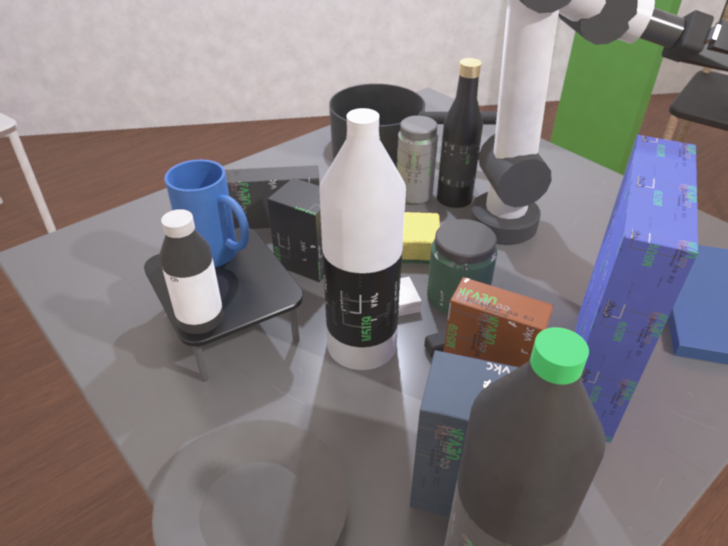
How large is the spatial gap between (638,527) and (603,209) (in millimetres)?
553

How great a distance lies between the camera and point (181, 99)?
2.874m

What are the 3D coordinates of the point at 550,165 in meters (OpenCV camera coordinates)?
(0.337, -0.195, 1.111)

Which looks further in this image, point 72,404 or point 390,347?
point 72,404

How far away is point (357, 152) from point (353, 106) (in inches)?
24.11

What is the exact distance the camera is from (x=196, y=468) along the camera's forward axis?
24.71 inches

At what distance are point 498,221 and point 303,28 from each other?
2145mm

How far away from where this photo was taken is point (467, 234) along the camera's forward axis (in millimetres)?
777

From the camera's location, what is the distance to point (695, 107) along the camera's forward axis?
209.2 centimetres

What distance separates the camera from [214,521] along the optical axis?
0.595 m

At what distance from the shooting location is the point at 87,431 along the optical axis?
163.9cm

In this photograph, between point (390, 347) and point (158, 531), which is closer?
point (158, 531)

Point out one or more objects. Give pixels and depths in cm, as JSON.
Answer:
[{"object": "mug", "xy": [208, 206], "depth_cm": 71.1}]

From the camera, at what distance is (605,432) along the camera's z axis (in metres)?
0.661

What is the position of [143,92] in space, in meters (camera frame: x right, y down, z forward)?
(-1.011, -0.828, 2.825)

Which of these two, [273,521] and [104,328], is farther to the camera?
[104,328]

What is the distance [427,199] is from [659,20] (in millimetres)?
410

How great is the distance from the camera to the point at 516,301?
594 millimetres
